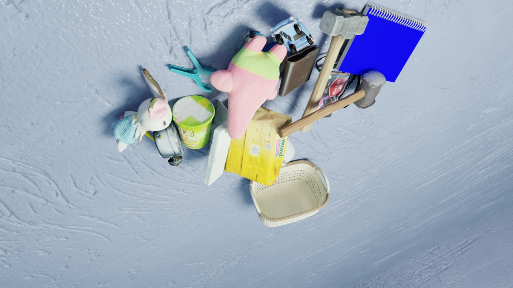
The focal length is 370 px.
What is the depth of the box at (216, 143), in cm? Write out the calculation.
Opposite edges: (220, 101), (209, 186)
Real size parallel to the image plane ≈ 21.8 cm
Size in pixels = √((220 − 209)² + (186 − 101)²) = 86 px
Depth = focal length × real size ÷ size in pixels = 370 × 21.8 ÷ 86 = 93.8 cm
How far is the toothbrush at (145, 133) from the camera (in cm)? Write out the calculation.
Opposite edges: (119, 116), (154, 140)
Real size parallel to the image plane ≈ 10.4 cm
Size in pixels = √((154 − 119)² + (140 − 116)²) = 42 px
Depth = focal length × real size ÷ size in pixels = 370 × 10.4 ÷ 42 = 91.6 cm
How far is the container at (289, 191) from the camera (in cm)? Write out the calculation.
Opposite edges: (255, 208), (327, 177)
Real size parallel to the image plane ≈ 25.3 cm
Size in pixels = √((327 − 255)² + (208 − 177)²) = 78 px
Depth = focal length × real size ÷ size in pixels = 370 × 25.3 ÷ 78 = 120.0 cm
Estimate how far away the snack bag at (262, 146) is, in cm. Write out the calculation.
Opposite edges: (271, 110), (248, 179)
Real size parallel to the image plane ≈ 19.1 cm
Size in pixels = √((271 − 248)² + (179 − 110)²) = 73 px
Depth = focal length × real size ÷ size in pixels = 370 × 19.1 ÷ 73 = 96.8 cm
